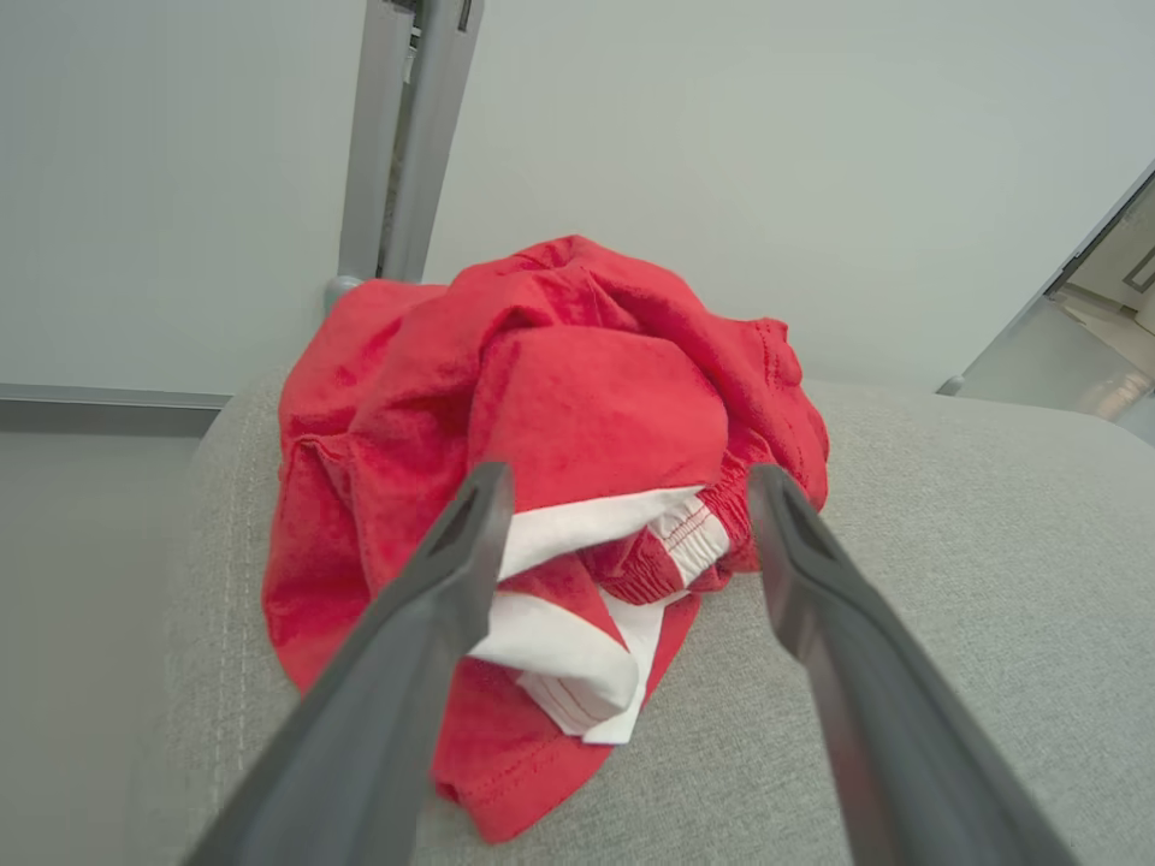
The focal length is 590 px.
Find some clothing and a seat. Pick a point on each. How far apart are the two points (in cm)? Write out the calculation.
Clothing: at (561, 409), depth ≈ 15.5 cm
Seat: at (1042, 627), depth ≈ 33.4 cm
Difference across the image ≈ 28.7 cm
Depth difference = 33.4 − 15.5 = 17.9 cm
Distance = √(difference across the image² + depth difference²) = √(28.7² + 17.9²) = 33.8 cm
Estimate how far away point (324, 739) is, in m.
0.06
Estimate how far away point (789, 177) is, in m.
0.65
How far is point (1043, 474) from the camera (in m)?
0.50
